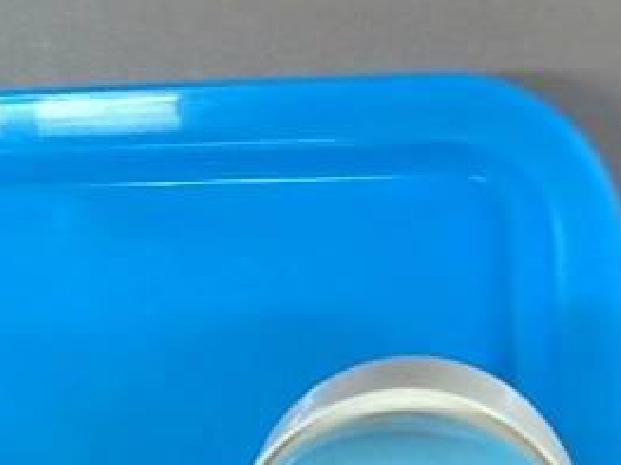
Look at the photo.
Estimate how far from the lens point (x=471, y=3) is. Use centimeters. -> 20.8 centimeters
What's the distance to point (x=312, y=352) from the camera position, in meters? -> 0.231 meters
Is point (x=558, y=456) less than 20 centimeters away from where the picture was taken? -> yes
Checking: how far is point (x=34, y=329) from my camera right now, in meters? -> 0.250 meters
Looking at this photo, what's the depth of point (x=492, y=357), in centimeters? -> 21.9 centimeters
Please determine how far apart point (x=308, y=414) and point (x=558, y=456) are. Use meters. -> 0.040 meters
